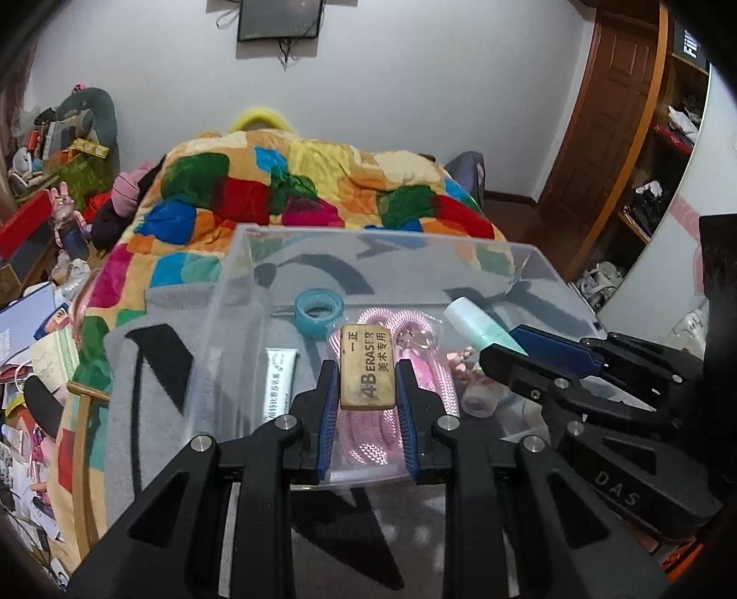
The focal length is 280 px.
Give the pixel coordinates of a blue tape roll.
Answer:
(316,311)

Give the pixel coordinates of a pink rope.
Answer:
(369, 443)

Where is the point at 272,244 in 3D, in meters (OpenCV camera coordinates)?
(-0.067, -0.037, 0.188)

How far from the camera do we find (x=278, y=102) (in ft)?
3.853

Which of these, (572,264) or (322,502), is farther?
(572,264)

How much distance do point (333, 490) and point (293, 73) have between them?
1.608m

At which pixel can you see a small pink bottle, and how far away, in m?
[479,401], 0.167 m

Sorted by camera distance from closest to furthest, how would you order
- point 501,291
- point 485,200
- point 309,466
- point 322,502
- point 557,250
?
point 309,466, point 322,502, point 501,291, point 557,250, point 485,200

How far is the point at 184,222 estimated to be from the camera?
1.481ft

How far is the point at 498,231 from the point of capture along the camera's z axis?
0.641m

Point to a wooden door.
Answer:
[617,115]

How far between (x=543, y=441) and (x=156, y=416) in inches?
8.41

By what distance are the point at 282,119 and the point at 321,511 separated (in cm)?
162.0

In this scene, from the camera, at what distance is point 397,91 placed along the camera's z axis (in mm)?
1280

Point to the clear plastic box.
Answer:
[240, 258]

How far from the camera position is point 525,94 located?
4.454 ft

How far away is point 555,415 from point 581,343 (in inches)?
2.56

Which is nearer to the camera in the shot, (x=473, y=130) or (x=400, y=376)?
(x=400, y=376)

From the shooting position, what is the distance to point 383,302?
0.802ft

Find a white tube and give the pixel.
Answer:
[279,385]

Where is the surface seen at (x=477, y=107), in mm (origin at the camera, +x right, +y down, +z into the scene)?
(697, -1225, 1417)

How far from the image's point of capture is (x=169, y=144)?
1.093 m

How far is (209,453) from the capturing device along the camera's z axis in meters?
0.060
